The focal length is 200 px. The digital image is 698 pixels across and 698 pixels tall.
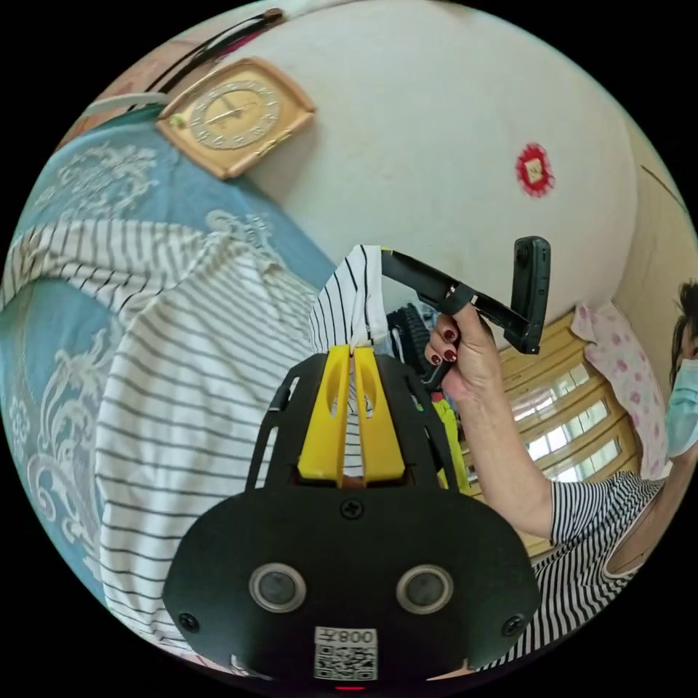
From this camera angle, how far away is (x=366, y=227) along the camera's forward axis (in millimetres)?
882

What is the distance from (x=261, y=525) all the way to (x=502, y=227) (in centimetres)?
140.4

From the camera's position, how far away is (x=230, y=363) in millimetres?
316

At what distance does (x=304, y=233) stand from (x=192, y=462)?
3.203 ft

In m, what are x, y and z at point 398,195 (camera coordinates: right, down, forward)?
(0.202, -0.727, 0.759)

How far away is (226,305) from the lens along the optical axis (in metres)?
0.36

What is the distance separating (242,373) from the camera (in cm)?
33.0

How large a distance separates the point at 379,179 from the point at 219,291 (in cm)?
82.1

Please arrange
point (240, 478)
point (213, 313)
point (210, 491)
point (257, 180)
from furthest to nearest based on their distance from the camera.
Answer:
point (257, 180) > point (213, 313) > point (240, 478) > point (210, 491)

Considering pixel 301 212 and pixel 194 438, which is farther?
pixel 301 212

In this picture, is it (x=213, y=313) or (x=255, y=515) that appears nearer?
(x=255, y=515)

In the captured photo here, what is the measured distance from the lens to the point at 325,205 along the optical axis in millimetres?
781

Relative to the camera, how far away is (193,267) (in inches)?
11.85

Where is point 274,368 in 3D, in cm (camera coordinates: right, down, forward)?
(-16.4, 2.7, 40.3)

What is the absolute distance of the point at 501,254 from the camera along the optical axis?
98.9 centimetres

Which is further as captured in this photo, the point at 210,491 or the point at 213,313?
the point at 213,313

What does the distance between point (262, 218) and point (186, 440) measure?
0.73 metres

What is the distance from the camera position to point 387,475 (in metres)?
0.06

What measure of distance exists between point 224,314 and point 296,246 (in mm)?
518

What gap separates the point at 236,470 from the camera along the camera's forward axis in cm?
24.3

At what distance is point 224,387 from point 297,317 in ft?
1.02

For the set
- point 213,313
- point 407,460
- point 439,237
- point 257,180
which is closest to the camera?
point 407,460

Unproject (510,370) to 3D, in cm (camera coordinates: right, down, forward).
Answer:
(174.5, 17.2, 188.5)
